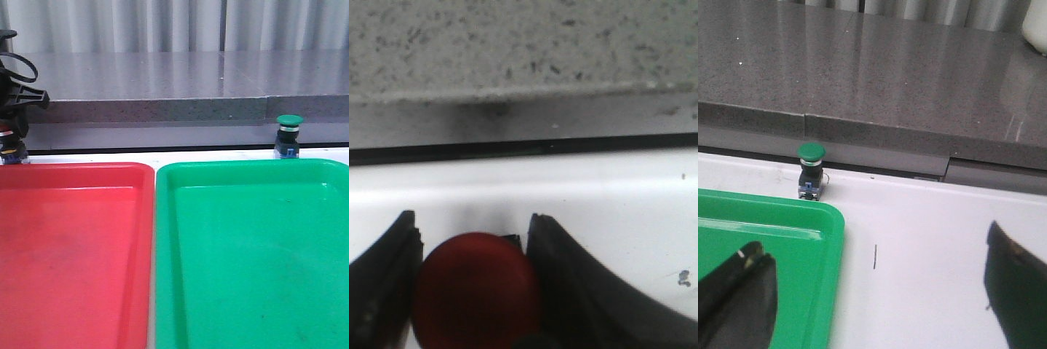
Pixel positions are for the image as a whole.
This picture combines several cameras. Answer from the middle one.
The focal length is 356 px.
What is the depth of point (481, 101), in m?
0.096
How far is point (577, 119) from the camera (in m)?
0.114
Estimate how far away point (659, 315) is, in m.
0.067
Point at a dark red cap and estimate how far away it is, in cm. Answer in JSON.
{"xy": [475, 289], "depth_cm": 9.8}
